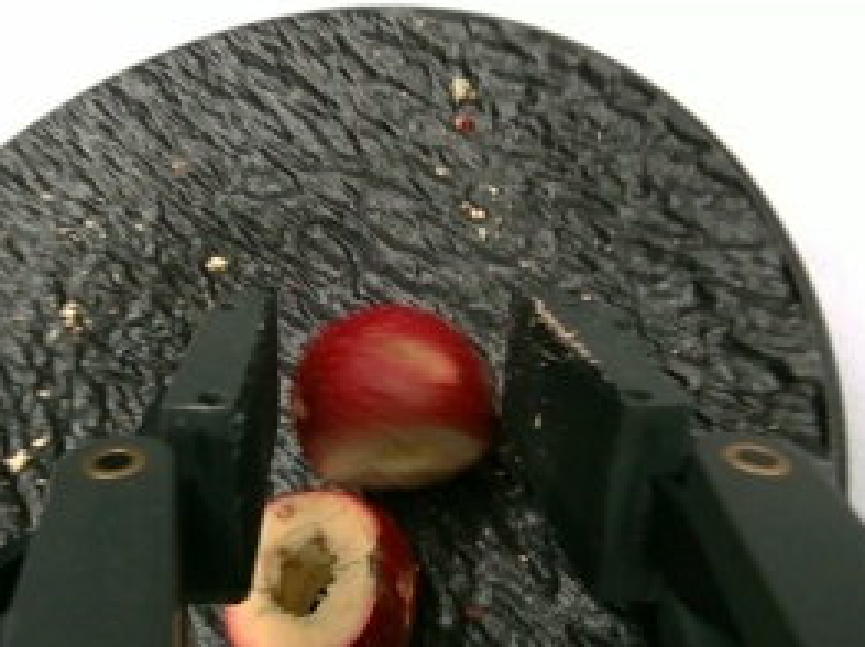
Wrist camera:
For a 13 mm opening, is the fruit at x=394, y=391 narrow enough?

no

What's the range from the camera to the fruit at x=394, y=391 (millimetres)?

89 mm

